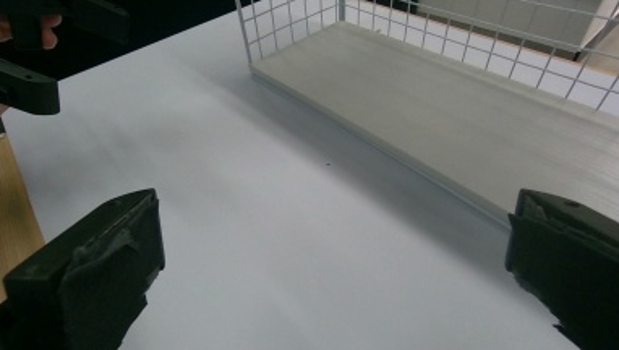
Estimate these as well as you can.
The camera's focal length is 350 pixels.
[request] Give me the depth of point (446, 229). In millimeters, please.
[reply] 251 mm
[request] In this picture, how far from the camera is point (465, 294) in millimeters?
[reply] 218 mm
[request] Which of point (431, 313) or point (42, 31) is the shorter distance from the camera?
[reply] Point (431, 313)
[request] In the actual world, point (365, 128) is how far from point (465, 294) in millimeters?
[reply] 155 mm
